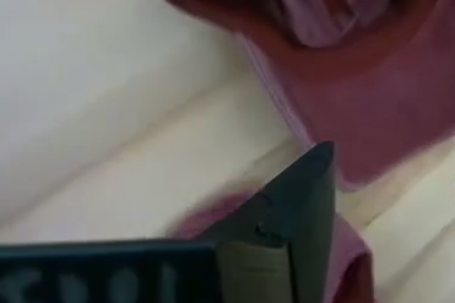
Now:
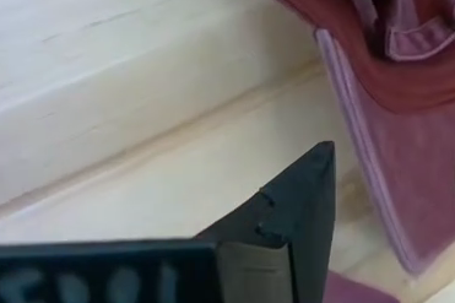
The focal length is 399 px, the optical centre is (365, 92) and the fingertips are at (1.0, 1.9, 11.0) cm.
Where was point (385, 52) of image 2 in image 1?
[296, 42]
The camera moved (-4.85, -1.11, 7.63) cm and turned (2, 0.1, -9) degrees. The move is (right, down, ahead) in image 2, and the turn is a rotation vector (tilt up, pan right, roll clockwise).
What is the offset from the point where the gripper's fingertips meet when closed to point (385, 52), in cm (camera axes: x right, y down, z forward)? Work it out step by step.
Same point in image 1: (296, 42)
Lens distortion: small
Without the rotation = (296, 42) rotated by (-2, -0.1, 9) degrees = (303, 46)
Parallax in x = 303 − 385 = -82 px
Pixels from centre = 303 − 365 = -62 px
Depth = (focal length × move right − pixels from centre × move ahead) / parallax = (399 × (-4.85) − (-62) × 7.63) / (-82) = (-1935.15 − (-473.06)) / (-82) = -1462.09 / (-82) = 17.8 cm
Right of the camera = (x − centre x) × depth / focal length = (385 − 365) × 17.8 / 399 = 0.9 cm
Down from the camera = (y − centre y) × depth / focal length = (52 − 92) × 17.8 / 399 = -1.8 cm
From the fingertips = (right, down, depth) − fingertips = (0.9, -1.8, 17.8) − (1.0, 1.9, 11.0) = (-0.1, -3.7, 6.8) cm
Is that point where the fingertips would close? no
